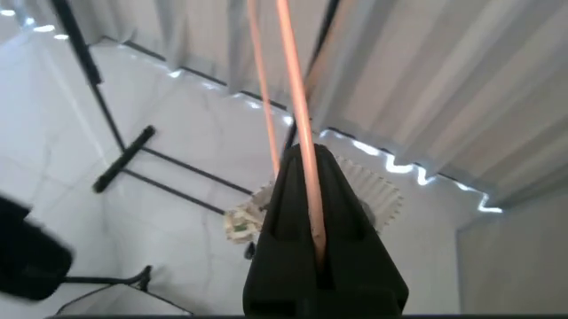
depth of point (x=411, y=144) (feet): 4.9
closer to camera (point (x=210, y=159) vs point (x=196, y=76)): point (x=210, y=159)
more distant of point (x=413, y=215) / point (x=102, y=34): point (x=102, y=34)
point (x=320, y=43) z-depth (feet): 2.0
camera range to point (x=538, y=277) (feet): 3.3
